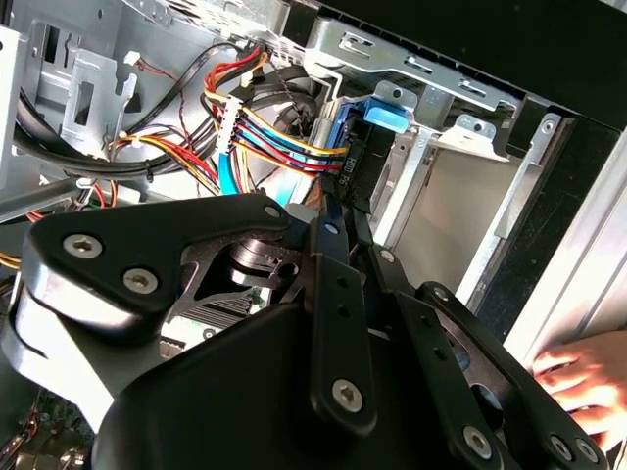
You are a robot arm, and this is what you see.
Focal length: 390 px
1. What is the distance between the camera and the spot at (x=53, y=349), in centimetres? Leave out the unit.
6.8
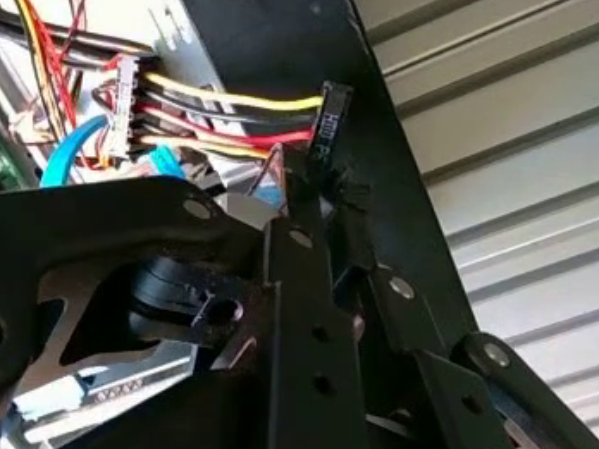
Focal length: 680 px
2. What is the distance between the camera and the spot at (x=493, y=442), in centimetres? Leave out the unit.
8.8
